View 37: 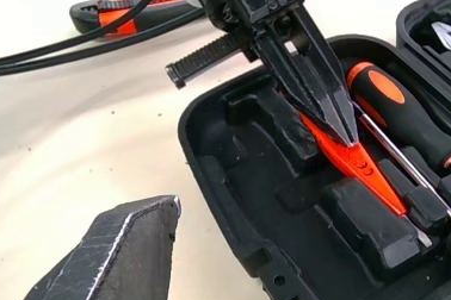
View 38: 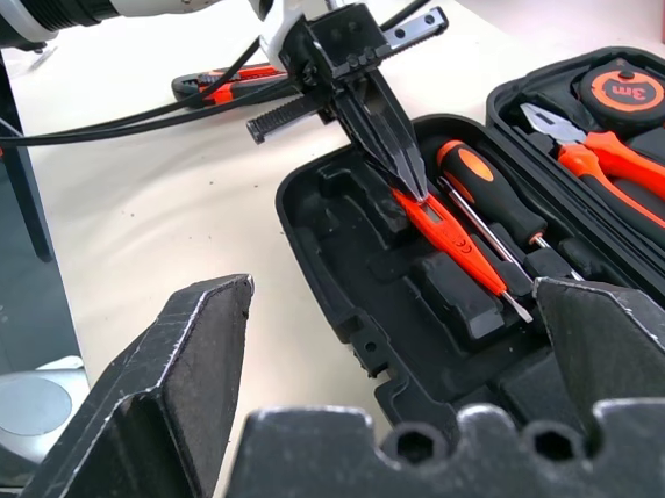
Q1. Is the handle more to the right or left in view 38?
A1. Right

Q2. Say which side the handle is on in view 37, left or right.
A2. Right

